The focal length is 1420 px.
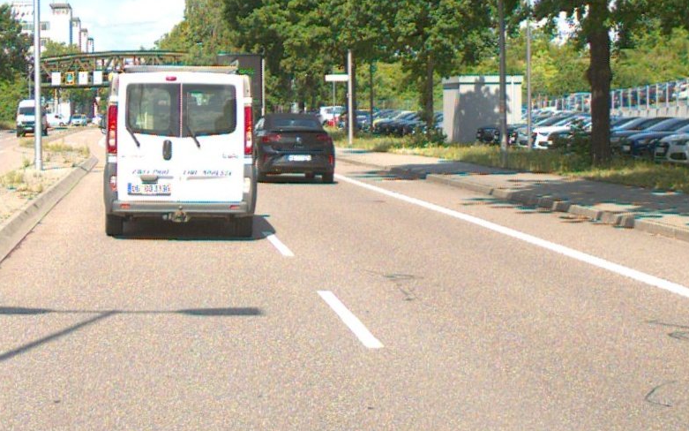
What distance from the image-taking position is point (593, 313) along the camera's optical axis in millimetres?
11568

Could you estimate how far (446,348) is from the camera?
961 centimetres

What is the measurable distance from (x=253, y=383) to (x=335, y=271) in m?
5.93

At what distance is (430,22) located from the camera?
5398 cm

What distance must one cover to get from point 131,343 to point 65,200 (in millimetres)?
14672

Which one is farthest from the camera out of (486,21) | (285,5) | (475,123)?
(285,5)

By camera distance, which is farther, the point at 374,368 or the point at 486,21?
the point at 486,21

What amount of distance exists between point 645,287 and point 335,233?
570cm

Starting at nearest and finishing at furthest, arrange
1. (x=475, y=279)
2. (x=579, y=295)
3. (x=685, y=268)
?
(x=579, y=295) → (x=475, y=279) → (x=685, y=268)

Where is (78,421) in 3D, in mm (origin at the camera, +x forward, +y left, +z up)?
(6990, 1304, -966)

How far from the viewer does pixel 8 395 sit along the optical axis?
7650 mm

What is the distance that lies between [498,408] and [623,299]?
197 inches

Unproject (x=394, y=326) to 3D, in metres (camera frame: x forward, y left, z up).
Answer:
(10.66, -0.36, -0.77)

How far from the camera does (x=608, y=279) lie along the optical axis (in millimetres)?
14030

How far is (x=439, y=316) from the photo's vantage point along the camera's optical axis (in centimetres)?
1118

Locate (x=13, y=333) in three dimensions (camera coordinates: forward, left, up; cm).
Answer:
(979, 229, -79)

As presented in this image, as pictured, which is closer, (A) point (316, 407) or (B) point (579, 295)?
(A) point (316, 407)

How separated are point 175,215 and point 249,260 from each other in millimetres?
2000

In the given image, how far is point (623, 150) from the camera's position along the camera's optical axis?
3420 centimetres

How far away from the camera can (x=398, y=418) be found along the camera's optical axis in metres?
7.42

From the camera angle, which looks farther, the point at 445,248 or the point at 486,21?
the point at 486,21

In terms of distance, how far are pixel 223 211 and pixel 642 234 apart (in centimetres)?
591

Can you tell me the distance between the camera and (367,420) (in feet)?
23.8
